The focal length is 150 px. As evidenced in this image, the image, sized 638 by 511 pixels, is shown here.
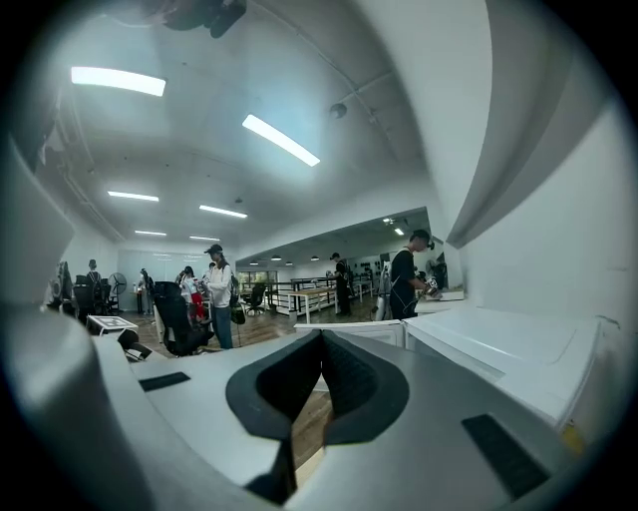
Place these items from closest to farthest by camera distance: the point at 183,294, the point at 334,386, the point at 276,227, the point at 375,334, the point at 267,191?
the point at 334,386, the point at 375,334, the point at 183,294, the point at 267,191, the point at 276,227

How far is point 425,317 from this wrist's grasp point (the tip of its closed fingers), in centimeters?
46.4

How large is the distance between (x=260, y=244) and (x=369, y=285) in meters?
4.10

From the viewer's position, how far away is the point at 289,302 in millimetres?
4048

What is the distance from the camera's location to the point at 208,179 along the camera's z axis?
291.9cm

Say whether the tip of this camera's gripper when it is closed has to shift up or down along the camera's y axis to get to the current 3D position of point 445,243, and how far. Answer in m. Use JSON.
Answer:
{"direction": "up", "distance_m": 0.253}

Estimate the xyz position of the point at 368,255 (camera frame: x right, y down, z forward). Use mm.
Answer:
(1520, -34, 4802)

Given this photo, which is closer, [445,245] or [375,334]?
[375,334]

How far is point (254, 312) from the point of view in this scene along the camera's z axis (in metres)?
4.62

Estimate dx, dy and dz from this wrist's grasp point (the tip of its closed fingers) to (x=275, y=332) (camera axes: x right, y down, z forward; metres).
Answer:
(-0.965, 1.558, 2.774)

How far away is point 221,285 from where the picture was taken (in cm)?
180.3

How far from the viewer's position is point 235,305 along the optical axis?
2.13 m

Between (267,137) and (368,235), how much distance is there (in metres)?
4.10

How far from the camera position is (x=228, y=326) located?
1.75 m

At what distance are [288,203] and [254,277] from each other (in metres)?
2.84

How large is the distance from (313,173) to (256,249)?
3461mm

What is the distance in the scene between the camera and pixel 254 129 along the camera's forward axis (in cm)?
141.3

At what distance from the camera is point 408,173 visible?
2.36m

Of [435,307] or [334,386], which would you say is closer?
[334,386]

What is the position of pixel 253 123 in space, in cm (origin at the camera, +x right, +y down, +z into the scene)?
(-79.9, -155.4, 132.7)

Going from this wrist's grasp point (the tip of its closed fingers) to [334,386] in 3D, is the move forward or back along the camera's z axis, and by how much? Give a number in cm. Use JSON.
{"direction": "back", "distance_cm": 2.2}

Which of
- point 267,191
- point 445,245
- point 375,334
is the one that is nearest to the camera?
point 375,334

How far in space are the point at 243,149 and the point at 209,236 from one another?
12.377ft

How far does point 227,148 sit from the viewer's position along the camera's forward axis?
2141 millimetres

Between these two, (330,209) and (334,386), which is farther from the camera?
(330,209)

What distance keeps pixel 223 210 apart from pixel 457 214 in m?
4.62

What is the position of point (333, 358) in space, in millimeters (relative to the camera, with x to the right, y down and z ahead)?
(8, 72, 93)
